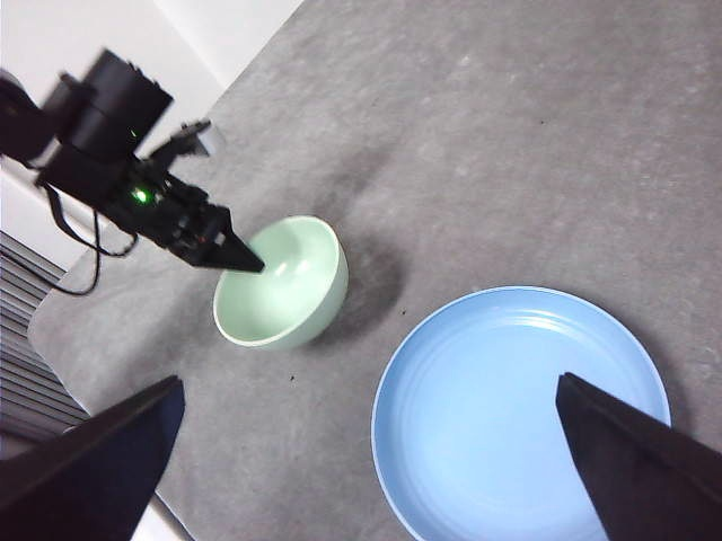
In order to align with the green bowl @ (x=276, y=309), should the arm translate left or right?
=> left
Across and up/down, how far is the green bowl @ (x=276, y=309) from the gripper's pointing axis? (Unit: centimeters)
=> 9.4 centimeters to the left and 15.1 centimeters down
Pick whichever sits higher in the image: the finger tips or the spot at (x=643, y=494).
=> the finger tips
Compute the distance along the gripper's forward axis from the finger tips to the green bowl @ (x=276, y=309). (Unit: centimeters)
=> 35.9 centimeters
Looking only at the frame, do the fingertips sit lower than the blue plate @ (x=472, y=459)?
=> no
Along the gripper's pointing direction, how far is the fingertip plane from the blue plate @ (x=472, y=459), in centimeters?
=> 18.6 centimeters
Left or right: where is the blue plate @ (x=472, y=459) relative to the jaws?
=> right
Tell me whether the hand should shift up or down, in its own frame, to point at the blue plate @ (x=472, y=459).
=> down
